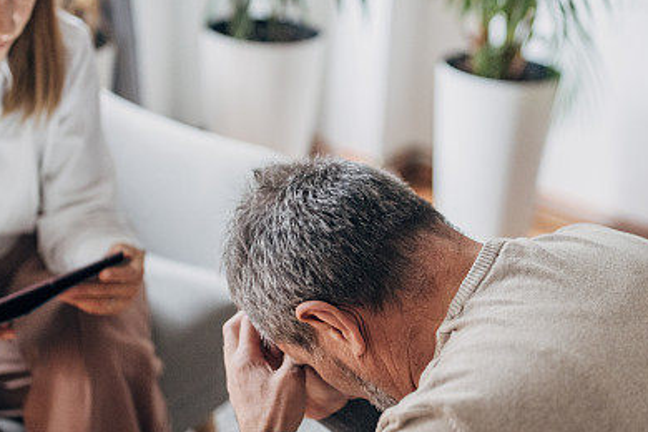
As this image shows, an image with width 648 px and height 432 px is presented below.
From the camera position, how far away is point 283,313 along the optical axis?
3.25 feet

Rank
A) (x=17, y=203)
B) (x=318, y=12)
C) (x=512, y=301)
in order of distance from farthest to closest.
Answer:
(x=318, y=12) → (x=17, y=203) → (x=512, y=301)

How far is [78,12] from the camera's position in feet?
8.25

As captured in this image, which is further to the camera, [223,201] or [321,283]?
[223,201]

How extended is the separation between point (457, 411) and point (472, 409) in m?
0.01

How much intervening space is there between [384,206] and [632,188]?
207 cm

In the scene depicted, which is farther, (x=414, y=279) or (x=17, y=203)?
(x=17, y=203)

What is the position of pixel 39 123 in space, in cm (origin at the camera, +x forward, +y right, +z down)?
(157, -42, -14)

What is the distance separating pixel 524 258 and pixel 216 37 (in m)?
1.92

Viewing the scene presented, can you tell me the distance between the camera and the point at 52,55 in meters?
1.55

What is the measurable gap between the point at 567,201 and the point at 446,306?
216cm

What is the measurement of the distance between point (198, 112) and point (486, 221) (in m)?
1.12

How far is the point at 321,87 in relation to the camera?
3.26 metres

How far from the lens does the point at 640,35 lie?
270 centimetres

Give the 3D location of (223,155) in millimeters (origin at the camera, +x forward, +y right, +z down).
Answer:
(1788, -169, -103)

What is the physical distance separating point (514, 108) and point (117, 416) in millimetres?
1335

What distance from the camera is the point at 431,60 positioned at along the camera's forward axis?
10.5 ft

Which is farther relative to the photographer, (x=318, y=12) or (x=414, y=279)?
(x=318, y=12)

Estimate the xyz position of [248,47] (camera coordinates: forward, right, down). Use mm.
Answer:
(2654, -190, -425)

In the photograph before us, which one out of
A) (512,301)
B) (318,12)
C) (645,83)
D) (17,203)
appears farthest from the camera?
(318,12)

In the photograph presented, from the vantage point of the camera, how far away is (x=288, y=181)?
101cm

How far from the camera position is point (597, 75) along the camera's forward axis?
9.13ft

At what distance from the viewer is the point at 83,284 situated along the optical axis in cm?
143
